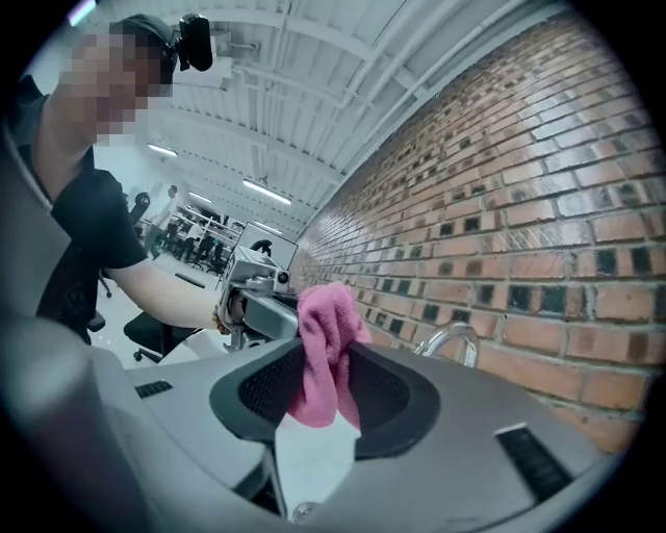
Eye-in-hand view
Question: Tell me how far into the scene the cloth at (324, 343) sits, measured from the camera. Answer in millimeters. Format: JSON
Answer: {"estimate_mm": 98}

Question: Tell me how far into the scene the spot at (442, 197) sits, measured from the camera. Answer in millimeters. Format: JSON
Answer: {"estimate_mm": 436}

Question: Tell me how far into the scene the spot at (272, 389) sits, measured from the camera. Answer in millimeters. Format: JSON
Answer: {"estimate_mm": 69}

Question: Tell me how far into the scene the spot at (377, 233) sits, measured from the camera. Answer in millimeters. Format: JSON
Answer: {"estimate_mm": 739}

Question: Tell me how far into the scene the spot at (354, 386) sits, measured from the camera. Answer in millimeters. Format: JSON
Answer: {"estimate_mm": 93}

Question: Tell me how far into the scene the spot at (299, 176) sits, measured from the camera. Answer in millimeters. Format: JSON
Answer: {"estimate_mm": 2762}

